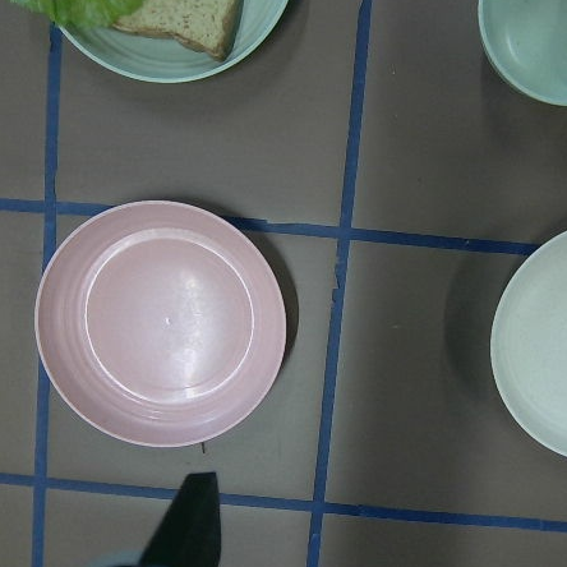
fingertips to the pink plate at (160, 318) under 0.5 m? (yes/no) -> yes
